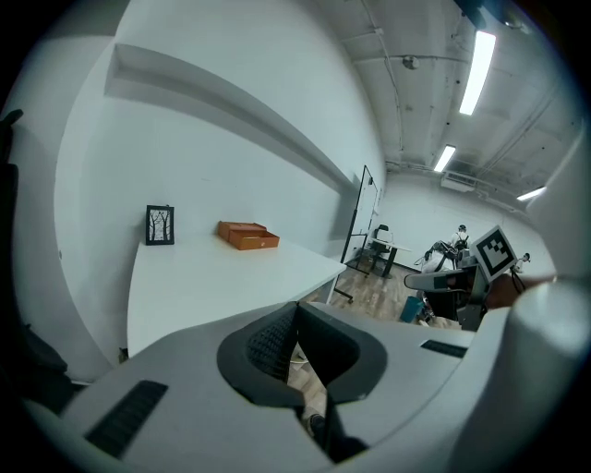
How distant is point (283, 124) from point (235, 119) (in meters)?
0.317

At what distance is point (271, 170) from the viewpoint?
98.7 cm

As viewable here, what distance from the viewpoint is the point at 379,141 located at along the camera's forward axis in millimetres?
2884

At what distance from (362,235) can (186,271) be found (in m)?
2.878

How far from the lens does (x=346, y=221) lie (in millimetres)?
2656

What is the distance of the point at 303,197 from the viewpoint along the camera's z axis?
1384 millimetres

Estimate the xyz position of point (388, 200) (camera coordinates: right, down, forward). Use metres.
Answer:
(3.593, -1.399, 4.764)

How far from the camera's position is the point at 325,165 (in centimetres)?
147.5

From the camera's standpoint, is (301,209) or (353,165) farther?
(353,165)

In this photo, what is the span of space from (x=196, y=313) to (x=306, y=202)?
4.457 feet

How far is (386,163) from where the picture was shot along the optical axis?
431.0 cm

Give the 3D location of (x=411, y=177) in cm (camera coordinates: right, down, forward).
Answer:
(434.9, -222.7, 413.9)

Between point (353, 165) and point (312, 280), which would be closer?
point (312, 280)

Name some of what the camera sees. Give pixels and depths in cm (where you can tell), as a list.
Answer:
- container (247, 235)
- bare tabletop (213, 276): 39.6 cm

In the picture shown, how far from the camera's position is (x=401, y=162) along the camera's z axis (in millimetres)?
3816

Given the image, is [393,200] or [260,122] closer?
[260,122]

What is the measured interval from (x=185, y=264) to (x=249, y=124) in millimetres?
889

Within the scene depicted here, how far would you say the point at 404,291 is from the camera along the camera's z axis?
2568 millimetres
